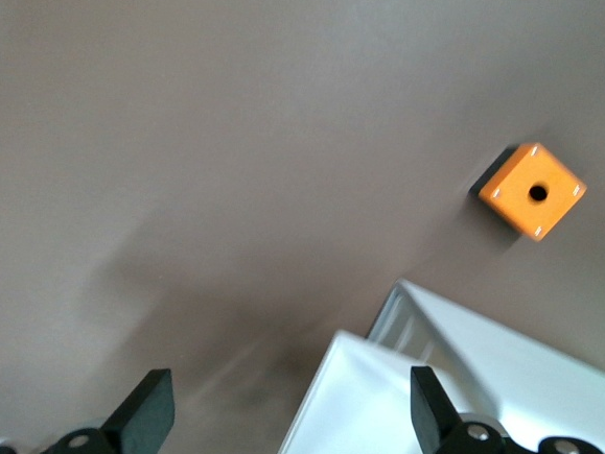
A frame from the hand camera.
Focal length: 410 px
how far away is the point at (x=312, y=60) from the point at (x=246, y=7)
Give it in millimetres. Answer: About 94 mm.
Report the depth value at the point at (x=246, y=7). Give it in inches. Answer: About 17.9 in.
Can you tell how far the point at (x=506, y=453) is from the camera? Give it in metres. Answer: About 0.099 m.
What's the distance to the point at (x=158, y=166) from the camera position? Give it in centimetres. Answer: About 49.1 cm.
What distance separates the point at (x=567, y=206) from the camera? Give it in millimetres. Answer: About 423 mm.
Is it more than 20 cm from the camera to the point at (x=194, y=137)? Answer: Yes.
